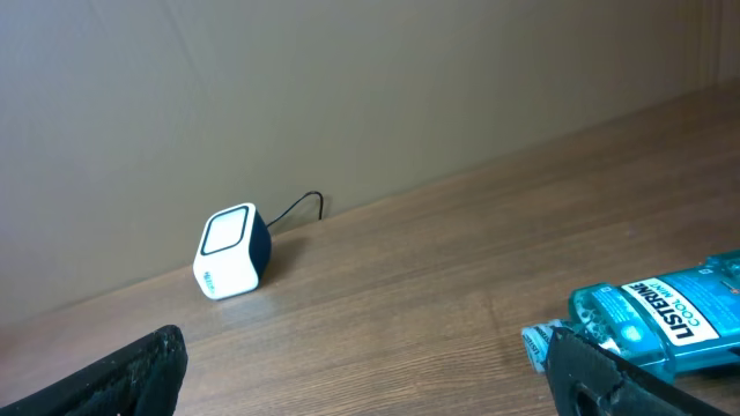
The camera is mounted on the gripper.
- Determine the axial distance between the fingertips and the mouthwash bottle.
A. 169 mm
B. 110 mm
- B
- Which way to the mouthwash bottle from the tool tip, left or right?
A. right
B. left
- A
